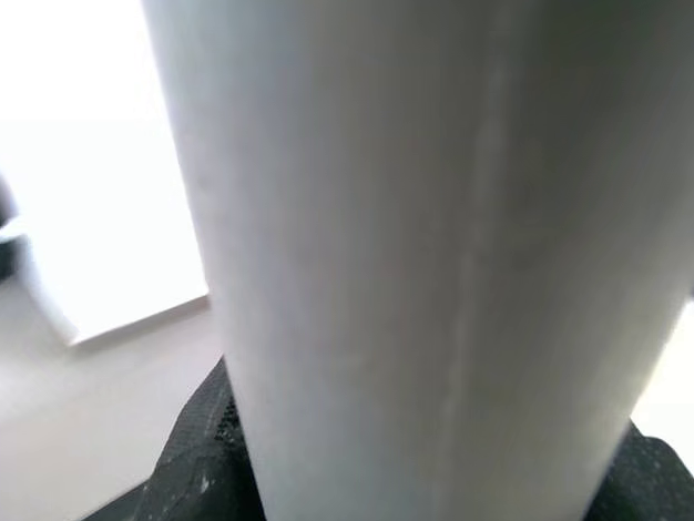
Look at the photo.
Question: Does the point at column 197, row 470 fall at a range of less than 9.1 cm from the camera?
A. Yes B. No
Answer: A. Yes

Question: Estimate how far the point at column 473, row 249 lies from the point at column 200, row 446 in the physical scene.
A. 4.5 cm B. 9.8 cm
Answer: A. 4.5 cm

Question: What's the range from the camera to the point at column 221, row 458?
A. 1.9 cm B. 3.4 cm C. 11.1 cm D. 6.2 cm
Answer: D. 6.2 cm

Question: Range to the point at column 504, row 482?
A. 12.4 cm B. 51.0 cm C. 25.1 cm D. 6.1 cm
Answer: D. 6.1 cm

Question: Report the depth value at the point at column 516, row 335.
A. 2.1 cm B. 4.9 cm C. 3.2 cm D. 1.3 cm
Answer: B. 4.9 cm

Question: Find the distance between the point at column 473, row 249 and the camera.
A. 2.3 cm B. 4.6 cm
Answer: B. 4.6 cm

